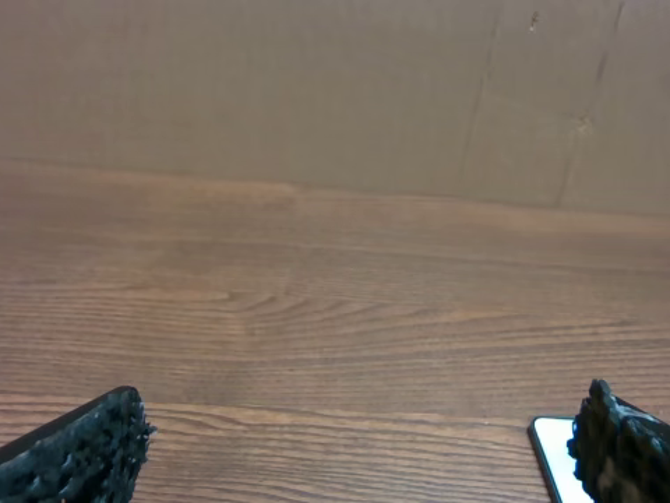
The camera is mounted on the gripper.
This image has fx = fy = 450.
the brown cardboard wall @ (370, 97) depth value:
55.2 centimetres
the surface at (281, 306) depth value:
39.3 centimetres
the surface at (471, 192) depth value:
60.9 centimetres
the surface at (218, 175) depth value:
61.0 centimetres
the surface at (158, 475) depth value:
25.9 centimetres
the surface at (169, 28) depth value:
52.3 centimetres
